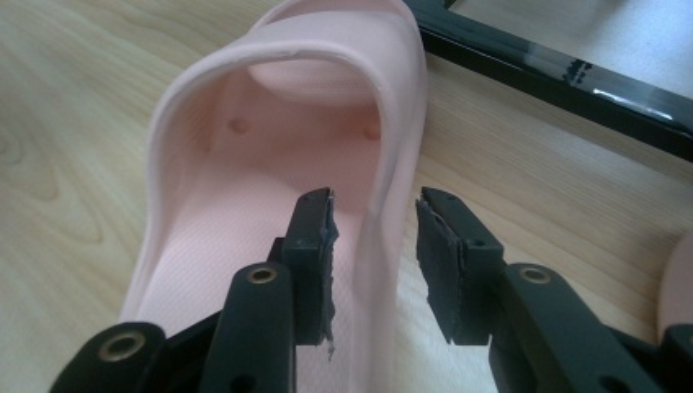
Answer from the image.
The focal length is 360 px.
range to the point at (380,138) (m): 0.186
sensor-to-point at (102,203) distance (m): 0.171
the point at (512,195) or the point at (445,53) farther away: point at (445,53)
